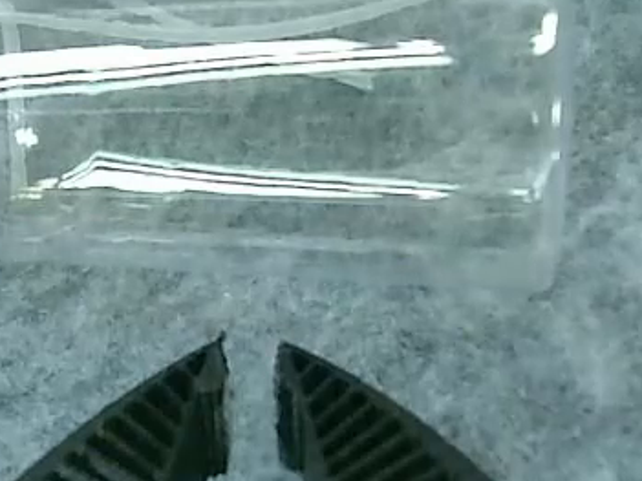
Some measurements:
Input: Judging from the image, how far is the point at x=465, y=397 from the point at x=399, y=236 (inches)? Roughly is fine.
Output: 1 inch
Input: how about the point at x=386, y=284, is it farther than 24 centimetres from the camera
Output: No
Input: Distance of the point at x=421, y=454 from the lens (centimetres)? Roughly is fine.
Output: 10 centimetres
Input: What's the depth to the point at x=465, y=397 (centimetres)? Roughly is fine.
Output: 13 centimetres
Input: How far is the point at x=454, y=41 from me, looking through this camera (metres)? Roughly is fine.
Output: 0.13 metres
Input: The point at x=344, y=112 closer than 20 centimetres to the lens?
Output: Yes
